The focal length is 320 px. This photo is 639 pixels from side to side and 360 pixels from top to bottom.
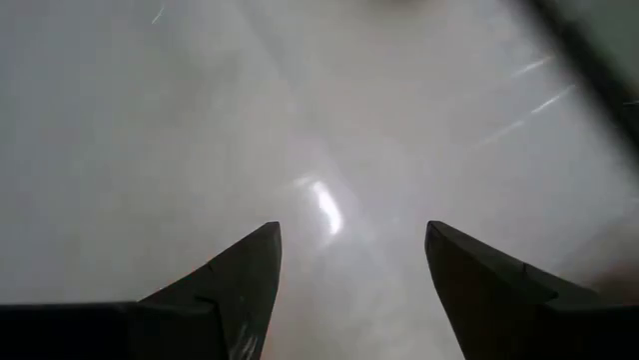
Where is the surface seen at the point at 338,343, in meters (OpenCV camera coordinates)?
(0.012, 0.119, 0.241)

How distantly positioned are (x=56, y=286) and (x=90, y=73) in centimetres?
17.0

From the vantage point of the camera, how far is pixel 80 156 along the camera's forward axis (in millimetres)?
252

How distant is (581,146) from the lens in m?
0.31

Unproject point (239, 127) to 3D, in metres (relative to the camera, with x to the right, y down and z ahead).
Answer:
(-0.070, -0.046, 0.274)

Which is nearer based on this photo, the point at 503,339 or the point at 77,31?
the point at 503,339

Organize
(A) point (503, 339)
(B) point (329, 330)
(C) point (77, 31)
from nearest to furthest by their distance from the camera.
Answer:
(A) point (503, 339) → (B) point (329, 330) → (C) point (77, 31)

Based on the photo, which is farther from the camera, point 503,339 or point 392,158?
point 392,158

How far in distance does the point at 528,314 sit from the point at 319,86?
26.0 cm

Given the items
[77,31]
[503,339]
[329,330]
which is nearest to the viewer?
[503,339]

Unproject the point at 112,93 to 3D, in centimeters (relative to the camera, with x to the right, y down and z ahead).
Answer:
(-17.4, -7.4, 26.8)

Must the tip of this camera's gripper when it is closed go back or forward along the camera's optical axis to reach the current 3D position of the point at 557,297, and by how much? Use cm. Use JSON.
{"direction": "back", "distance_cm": 4.9}

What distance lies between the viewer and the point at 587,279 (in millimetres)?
276

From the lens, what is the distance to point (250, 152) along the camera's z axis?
0.884 feet

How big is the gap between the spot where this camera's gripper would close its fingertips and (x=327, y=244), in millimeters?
152

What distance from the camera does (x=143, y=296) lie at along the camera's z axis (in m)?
0.23

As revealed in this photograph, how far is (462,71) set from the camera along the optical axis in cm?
31.5

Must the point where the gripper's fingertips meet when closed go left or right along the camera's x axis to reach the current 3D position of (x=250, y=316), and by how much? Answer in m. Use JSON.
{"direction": "left", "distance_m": 0.027}

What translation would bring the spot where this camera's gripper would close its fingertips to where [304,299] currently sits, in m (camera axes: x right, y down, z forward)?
(-0.024, 0.070, 0.137)

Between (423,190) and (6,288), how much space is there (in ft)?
1.04

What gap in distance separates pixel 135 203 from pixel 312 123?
0.15 meters

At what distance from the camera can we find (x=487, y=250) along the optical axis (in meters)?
0.08

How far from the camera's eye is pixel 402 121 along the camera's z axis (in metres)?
0.29

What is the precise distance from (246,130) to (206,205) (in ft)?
0.23

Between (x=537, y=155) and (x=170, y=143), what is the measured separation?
1.074ft

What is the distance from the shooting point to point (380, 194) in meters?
0.27

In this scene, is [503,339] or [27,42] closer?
[503,339]
